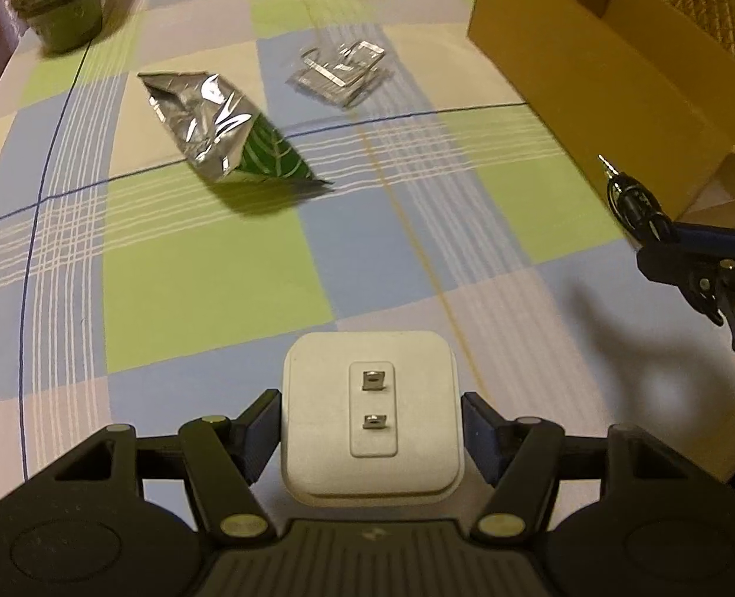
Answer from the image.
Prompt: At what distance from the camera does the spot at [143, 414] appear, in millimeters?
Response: 229 millimeters

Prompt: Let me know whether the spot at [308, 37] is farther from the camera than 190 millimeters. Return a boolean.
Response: True

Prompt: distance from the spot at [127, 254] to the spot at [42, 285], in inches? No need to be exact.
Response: 3 inches

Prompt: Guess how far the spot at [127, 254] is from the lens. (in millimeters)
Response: 281 millimeters

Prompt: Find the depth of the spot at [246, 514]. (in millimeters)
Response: 64 millimeters

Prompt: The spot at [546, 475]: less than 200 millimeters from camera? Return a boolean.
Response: True

